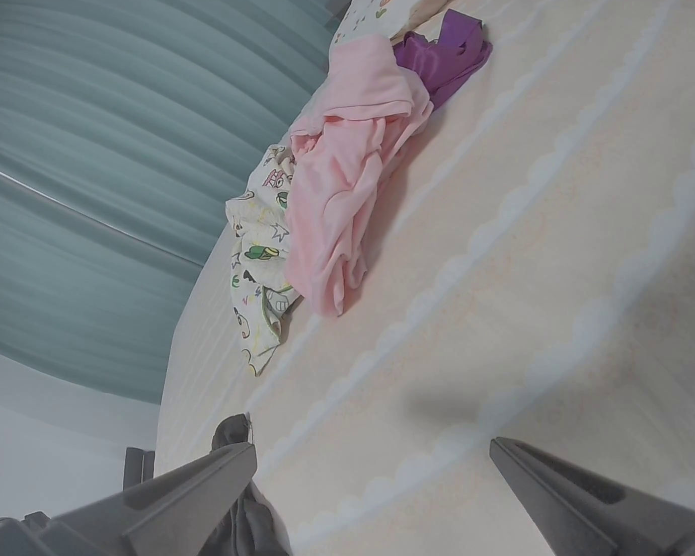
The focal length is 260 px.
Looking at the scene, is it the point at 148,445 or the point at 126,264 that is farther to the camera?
the point at 148,445

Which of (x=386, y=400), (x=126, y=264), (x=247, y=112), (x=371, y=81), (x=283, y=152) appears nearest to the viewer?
(x=386, y=400)

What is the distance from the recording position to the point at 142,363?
69.34 inches

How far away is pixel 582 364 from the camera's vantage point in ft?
0.26

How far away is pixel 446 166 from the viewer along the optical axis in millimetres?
195

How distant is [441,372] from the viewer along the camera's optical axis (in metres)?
0.13

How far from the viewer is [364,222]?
0.670ft

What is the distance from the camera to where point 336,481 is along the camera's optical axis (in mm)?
141

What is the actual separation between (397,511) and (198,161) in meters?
1.65

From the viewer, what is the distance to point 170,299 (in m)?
1.62

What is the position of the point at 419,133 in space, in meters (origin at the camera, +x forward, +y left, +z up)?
(0.244, -0.070, 0.147)

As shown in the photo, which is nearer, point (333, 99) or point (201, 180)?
point (333, 99)

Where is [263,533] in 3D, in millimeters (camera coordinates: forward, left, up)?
(151, 76, -208)

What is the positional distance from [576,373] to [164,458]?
39.09 inches

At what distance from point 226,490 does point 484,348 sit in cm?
12.5

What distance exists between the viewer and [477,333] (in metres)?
0.12

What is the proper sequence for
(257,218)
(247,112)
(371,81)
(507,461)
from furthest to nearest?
1. (247,112)
2. (257,218)
3. (371,81)
4. (507,461)

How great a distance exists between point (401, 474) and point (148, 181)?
172.7 centimetres

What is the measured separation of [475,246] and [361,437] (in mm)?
138

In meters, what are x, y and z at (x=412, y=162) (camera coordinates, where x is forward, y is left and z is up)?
(0.230, -0.059, 0.107)

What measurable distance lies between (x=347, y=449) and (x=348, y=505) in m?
0.04

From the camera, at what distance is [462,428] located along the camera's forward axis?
10.4 centimetres

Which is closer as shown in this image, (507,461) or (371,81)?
(507,461)
